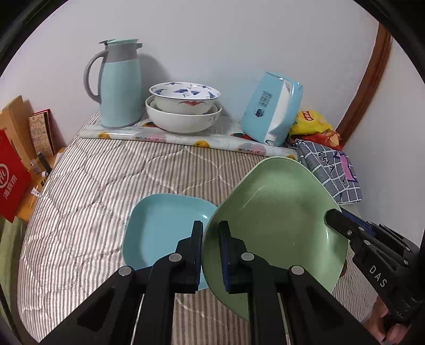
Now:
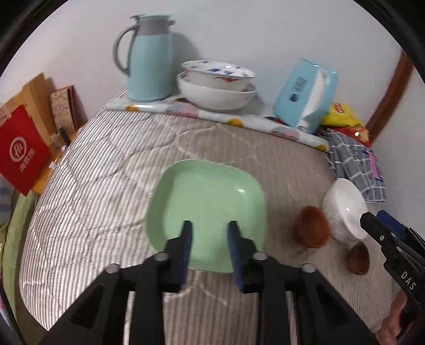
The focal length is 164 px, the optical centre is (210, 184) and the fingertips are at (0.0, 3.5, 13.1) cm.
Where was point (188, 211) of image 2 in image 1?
[160, 236]
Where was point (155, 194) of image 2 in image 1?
[129, 222]
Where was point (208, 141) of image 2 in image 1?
[176, 166]
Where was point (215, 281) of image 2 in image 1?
[191, 296]
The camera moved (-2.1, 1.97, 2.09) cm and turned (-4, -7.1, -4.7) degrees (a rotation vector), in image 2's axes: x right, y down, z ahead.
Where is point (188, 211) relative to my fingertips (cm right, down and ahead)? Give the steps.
Match in image 1: (160, 236)
Lens distortion: small
Without the rotation = (160, 236) rotated by (4, 7.1, 4.7) degrees = (179, 219)
Shift in x = 179 − 188 = -9 px, too small to triangulate
Depth by eye ≈ 21.5 cm
Right of the camera = (x − centre x) × depth ÷ focal length = (188 − 210) × 21.5 ÷ 164 = -2.9 cm
Down from the camera = (y − centre y) × depth ÷ focal length = (211 − 184) × 21.5 ÷ 164 = 3.5 cm
Offset = (right, down, depth) − fingertips = (-2.9, 3.5, 21.5) − (0.0, 3.5, 13.1) = (-2.9, 0.0, 8.4) cm
Between the fingers? no
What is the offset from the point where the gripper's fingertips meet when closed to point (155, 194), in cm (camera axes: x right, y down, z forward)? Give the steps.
Match in image 1: (129, 222)
Lens distortion: too large to triangulate
Depth by eye ≈ 19.3 cm
Right of the camera ≈ -6.7 cm
Down from the camera ≈ 1.3 cm
Offset = (right, down, depth) − fingertips = (-6.7, 1.3, 19.3) − (0.0, 3.5, 13.1) = (-6.7, -2.2, 6.2) cm
Between the fingers? no
